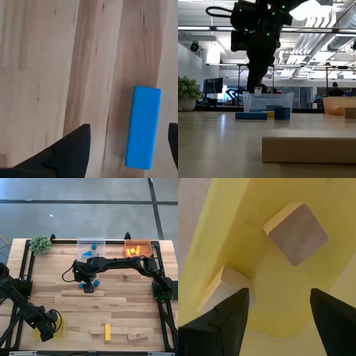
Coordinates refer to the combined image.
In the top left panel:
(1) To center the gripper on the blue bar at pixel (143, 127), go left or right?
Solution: Confirmed: right.
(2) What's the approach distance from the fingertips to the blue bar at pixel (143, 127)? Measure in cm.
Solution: The blue bar at pixel (143, 127) is 5.0 centimeters ahead.
